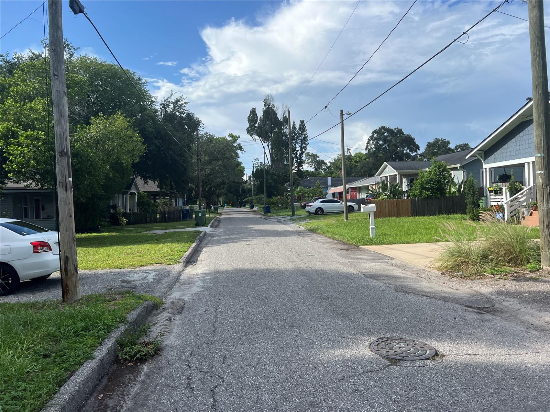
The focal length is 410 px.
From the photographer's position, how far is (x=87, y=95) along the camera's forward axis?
30484 mm

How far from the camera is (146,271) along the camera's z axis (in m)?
10.1

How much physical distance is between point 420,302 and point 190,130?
35346mm

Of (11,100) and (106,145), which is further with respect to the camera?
(106,145)

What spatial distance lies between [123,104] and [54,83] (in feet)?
91.5

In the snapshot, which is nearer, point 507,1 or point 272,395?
point 272,395

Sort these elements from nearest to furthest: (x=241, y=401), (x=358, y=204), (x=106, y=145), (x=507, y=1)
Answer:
(x=241, y=401) < (x=507, y=1) < (x=106, y=145) < (x=358, y=204)

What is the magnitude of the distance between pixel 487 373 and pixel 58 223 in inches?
246

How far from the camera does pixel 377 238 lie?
15.4 m

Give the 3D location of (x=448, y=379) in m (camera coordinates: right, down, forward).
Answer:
(1.64, 1.64, 3.83)

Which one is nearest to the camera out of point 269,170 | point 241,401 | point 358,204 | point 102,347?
point 241,401

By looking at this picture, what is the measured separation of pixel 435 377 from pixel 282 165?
68307 millimetres

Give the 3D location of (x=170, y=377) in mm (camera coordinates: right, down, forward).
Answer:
(-1064, 1749, 4121)

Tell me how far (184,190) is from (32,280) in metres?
34.0

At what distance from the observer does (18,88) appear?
18.9m

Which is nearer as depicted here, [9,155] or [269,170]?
[9,155]

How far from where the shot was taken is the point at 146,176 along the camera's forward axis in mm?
38188

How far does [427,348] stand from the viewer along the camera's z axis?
4602mm

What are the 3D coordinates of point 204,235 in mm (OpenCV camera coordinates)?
(-3627, 1502, 20719)

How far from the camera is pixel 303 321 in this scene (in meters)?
5.74

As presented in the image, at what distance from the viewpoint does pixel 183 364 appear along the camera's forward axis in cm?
444

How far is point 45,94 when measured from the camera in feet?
64.4

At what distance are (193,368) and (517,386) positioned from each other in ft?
10.3
